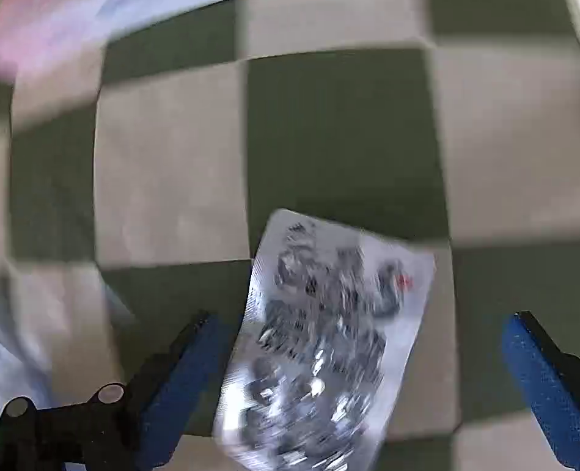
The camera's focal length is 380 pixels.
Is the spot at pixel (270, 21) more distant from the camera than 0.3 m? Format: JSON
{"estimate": false}

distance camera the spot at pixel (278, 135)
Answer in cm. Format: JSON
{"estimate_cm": 14.6}

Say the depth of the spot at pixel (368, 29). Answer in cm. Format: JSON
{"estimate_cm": 13.8}

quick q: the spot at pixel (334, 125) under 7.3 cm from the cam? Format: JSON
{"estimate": false}

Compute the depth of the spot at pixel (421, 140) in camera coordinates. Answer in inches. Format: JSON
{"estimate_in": 5.3}

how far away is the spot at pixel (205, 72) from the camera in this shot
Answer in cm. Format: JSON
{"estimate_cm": 15.1}

